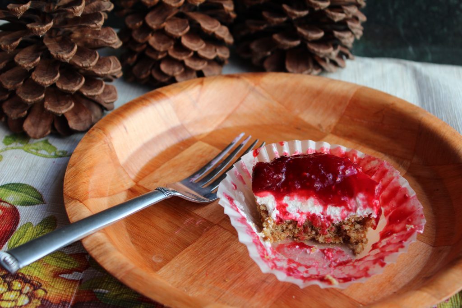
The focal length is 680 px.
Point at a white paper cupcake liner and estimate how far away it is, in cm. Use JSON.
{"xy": [311, 252], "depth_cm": 27.1}
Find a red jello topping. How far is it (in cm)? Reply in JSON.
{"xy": [314, 181], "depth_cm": 27.2}
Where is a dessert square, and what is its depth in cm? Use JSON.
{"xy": [315, 199], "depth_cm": 27.3}
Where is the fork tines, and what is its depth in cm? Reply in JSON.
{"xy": [222, 163], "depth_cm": 31.0}
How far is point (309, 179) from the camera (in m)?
0.27
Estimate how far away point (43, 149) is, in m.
0.33
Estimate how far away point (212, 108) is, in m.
0.35
